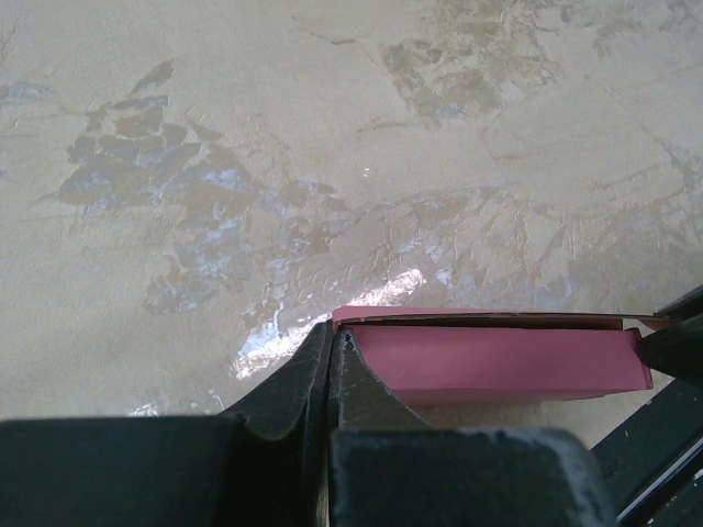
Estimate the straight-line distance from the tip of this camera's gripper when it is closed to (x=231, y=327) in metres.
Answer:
0.098

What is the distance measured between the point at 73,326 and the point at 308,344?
0.158 m

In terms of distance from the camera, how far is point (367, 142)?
0.284m

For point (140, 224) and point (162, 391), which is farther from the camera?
point (140, 224)

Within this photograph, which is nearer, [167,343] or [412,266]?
[167,343]

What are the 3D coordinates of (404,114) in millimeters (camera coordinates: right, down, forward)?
(32, -106, 297)

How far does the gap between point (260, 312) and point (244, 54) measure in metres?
0.185

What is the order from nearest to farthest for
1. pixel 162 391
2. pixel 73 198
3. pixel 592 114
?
pixel 162 391 < pixel 73 198 < pixel 592 114

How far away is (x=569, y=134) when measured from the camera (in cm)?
31.7

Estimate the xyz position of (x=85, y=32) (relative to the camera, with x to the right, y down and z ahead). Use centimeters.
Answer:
(-18.1, -15.5, 28.0)

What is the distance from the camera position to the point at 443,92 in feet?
1.020

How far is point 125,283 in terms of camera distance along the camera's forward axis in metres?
0.225

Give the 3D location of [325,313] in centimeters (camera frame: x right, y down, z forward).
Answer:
(-1.8, 2.6, 23.7)

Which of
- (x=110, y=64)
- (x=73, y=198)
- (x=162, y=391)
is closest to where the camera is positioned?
(x=162, y=391)

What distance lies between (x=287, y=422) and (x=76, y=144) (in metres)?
0.255

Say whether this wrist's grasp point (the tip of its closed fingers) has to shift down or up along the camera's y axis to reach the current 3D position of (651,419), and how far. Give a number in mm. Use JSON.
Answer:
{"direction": "down", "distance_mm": 65}

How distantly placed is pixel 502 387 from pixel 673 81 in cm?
35.8

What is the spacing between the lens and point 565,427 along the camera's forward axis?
0.775 ft

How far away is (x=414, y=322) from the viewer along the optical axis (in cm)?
15.6

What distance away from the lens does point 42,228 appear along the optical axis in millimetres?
228

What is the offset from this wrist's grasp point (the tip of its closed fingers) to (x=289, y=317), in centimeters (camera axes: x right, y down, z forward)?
(-2.9, 0.3, 8.5)

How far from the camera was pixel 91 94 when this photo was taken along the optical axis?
26.3cm

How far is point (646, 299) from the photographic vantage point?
10.81 inches

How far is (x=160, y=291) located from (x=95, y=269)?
1.45 inches

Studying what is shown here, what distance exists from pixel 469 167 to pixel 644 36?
238mm

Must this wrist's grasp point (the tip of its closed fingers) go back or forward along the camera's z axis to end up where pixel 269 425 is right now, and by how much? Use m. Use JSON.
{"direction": "back", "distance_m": 0.078}
